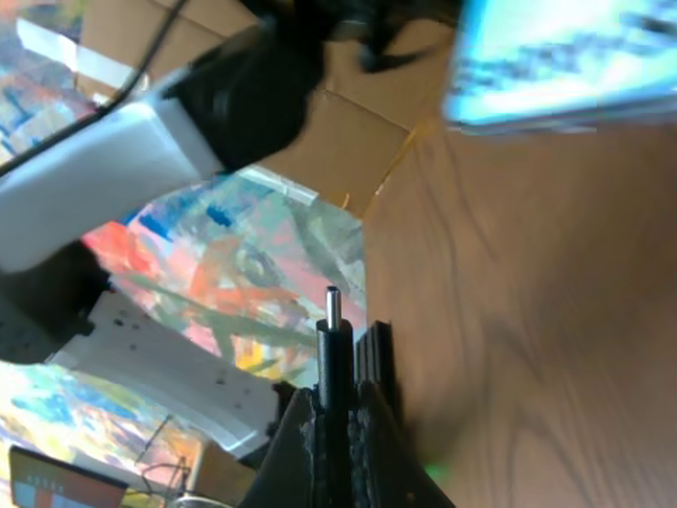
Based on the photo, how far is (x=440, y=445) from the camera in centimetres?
45.5

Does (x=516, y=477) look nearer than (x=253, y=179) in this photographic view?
Yes

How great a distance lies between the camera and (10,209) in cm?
26.9

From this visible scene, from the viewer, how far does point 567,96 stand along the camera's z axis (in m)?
0.081

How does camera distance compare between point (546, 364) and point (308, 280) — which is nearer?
point (546, 364)

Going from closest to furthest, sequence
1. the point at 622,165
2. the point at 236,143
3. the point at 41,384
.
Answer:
the point at 236,143 < the point at 622,165 < the point at 41,384

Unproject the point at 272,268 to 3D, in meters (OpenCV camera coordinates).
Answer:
(-0.161, 0.036, 1.115)

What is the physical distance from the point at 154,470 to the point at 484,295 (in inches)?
69.85

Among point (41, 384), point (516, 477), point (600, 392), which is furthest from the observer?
point (41, 384)

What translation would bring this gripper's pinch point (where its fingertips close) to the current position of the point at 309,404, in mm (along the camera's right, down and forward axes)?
(-2, -6, -10)

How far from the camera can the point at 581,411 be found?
32.9 centimetres

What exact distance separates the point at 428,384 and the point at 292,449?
471 mm

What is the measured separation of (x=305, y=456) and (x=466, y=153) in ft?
2.074

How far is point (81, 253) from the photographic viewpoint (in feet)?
1.193

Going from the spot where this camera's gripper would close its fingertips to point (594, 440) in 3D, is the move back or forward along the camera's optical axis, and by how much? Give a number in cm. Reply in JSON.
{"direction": "forward", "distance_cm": 21.7}

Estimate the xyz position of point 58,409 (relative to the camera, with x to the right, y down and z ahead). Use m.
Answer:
(-1.008, 0.561, 1.600)

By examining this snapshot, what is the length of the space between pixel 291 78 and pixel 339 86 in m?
0.628

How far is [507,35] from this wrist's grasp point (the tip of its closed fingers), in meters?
0.092

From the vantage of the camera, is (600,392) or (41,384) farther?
(41,384)

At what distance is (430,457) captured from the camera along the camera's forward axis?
1.511 feet

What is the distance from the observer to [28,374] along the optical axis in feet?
4.837

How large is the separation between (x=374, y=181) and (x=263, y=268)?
0.365 meters

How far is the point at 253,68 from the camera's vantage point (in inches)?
8.65

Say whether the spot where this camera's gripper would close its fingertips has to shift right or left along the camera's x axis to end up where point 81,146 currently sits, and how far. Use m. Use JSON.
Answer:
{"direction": "left", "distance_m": 0.141}

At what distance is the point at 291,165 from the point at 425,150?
274 millimetres

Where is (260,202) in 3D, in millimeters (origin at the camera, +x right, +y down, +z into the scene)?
(-171, -112, 993)

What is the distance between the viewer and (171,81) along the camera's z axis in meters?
0.238
